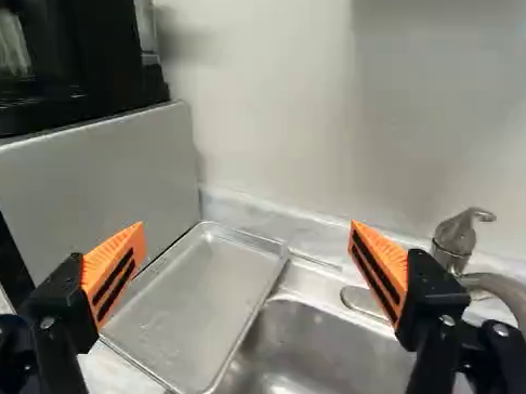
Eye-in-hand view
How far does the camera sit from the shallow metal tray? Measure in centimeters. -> 46.9 cm
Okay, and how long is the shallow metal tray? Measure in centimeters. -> 32.4 cm
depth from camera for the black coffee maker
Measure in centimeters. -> 38.3 cm
